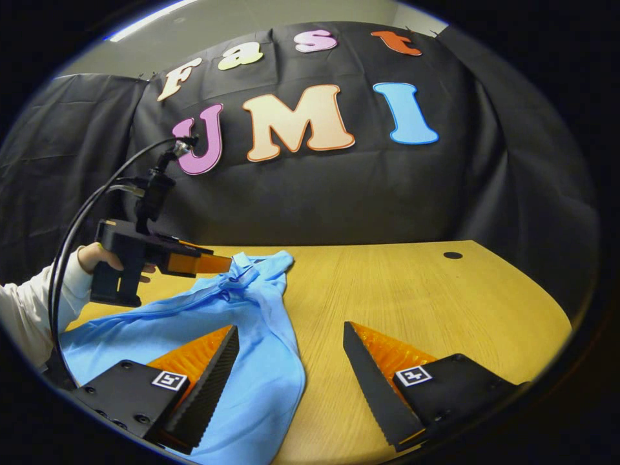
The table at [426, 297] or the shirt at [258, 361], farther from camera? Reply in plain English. My answer is the table.
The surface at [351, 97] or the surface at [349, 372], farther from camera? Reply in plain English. My answer is the surface at [351, 97].
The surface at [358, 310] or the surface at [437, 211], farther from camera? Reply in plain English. My answer is the surface at [437, 211].
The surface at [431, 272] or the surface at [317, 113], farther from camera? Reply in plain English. My answer is the surface at [317, 113].
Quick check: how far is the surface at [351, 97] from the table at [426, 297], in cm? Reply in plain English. roughly 67.5 cm
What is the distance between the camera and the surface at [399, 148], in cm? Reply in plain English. Its depth is about 54.6 cm.
